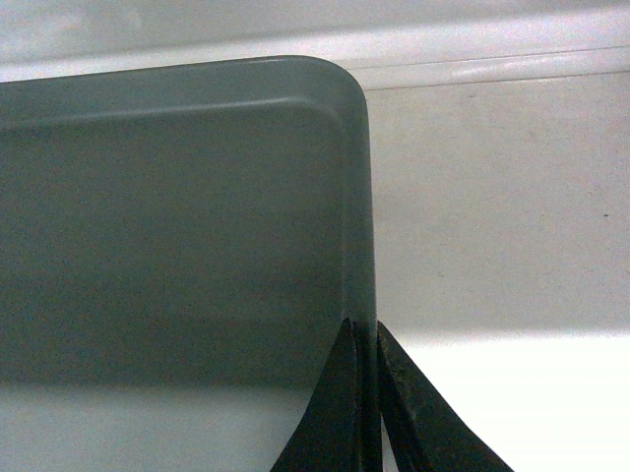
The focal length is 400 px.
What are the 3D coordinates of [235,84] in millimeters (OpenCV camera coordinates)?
(-34, -65, 158)

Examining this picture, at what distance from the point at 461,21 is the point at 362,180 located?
225mm

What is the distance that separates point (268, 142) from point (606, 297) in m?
0.189

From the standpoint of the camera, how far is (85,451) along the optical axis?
10.0cm

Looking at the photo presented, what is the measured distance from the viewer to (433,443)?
2.50 inches

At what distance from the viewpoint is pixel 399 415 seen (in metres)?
0.071

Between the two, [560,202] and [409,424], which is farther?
[560,202]

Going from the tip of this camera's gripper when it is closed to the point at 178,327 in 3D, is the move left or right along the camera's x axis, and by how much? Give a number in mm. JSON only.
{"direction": "left", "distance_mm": 51}

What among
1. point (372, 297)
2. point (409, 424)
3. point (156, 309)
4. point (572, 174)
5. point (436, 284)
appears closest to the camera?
point (409, 424)

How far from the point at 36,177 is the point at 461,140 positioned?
0.253 meters

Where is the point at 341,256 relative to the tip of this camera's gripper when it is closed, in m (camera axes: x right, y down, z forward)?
(-0.003, -0.019, 0.021)

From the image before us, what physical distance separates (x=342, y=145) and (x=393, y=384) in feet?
0.312

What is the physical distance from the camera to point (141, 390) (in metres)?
0.107

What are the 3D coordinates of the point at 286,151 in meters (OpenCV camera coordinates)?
(-0.013, -0.035, 0.149)

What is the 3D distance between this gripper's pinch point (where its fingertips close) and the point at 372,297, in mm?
11

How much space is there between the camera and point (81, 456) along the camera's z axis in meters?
0.100

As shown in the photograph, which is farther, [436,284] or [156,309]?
[436,284]

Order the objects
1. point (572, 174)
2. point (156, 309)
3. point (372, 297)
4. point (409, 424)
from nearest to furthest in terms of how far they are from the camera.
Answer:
point (409, 424) < point (372, 297) < point (156, 309) < point (572, 174)

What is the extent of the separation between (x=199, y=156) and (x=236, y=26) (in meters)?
0.188

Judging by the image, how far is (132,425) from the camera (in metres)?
0.102

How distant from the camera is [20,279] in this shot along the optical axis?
0.133 metres

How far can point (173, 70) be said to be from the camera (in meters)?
0.157

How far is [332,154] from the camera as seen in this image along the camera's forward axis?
145 mm

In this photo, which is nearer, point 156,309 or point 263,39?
point 156,309

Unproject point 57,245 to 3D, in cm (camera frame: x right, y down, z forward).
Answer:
(-9.3, 0.0, 13.8)

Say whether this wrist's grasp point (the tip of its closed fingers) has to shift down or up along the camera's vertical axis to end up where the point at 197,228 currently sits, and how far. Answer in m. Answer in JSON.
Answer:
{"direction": "up", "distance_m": 0.028}

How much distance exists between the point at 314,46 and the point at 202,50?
0.088 metres
